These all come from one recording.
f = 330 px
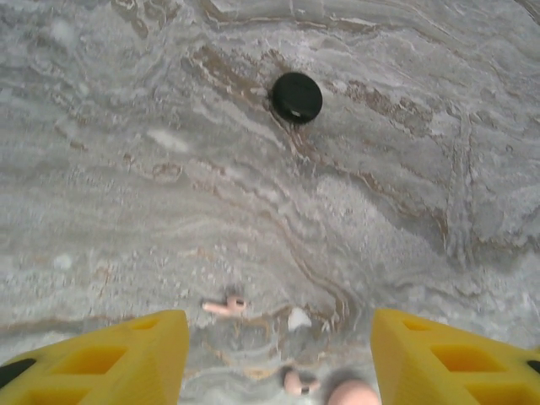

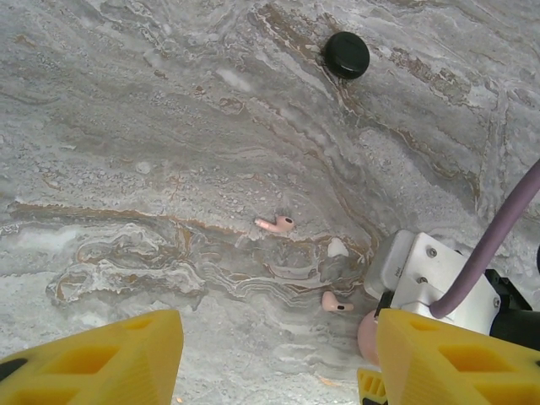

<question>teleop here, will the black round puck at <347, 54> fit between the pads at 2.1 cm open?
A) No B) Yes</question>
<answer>A) No</answer>
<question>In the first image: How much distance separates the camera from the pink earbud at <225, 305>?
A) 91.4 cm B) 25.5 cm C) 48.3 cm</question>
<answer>B) 25.5 cm</answer>
